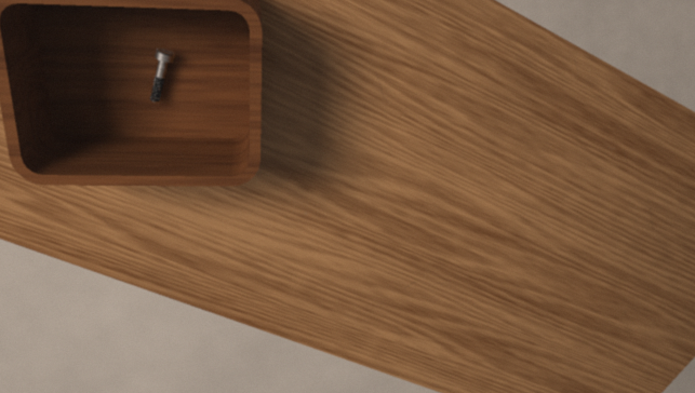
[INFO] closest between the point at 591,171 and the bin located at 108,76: the bin located at 108,76
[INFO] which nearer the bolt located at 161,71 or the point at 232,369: the bolt located at 161,71
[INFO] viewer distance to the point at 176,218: 36.2 centimetres
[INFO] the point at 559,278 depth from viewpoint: 41.5 centimetres
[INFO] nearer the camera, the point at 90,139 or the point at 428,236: the point at 90,139
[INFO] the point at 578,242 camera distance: 40.4 centimetres
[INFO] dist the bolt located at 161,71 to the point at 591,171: 24.8 centimetres
